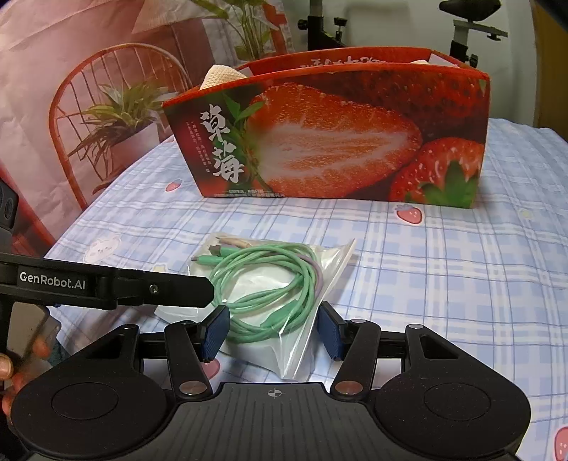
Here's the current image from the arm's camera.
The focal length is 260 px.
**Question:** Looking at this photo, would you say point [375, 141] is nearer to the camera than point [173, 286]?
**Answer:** No.

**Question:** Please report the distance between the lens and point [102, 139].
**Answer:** 50.7 cm.

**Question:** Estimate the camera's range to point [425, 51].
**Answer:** 25.3 cm.

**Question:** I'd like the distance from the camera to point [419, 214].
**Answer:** 20.9 cm.

